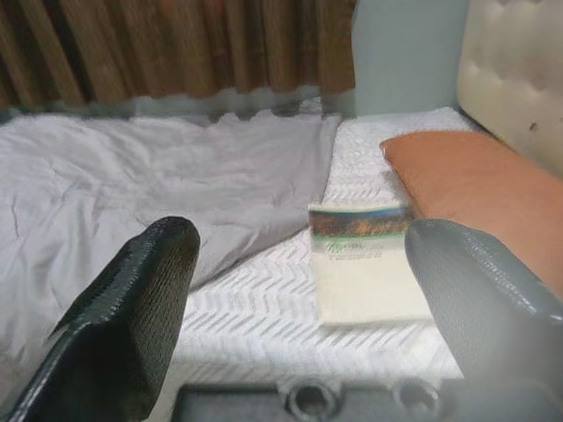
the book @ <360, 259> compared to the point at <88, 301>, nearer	The point at <88, 301>
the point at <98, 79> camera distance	122.0 cm
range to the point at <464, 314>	7.5 cm
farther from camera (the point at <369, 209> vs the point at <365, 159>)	The point at <365, 159>
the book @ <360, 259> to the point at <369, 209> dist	15.2 cm
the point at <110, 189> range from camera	84.1 cm
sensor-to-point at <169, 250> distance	7.9 cm
